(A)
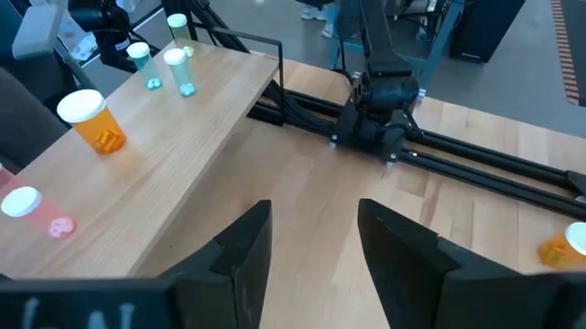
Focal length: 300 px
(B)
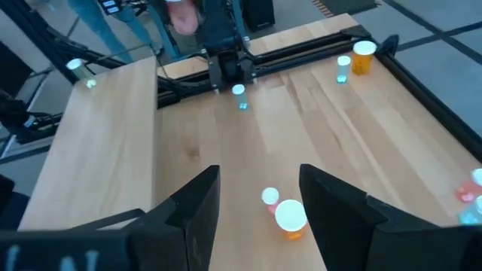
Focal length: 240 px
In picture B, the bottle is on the right.
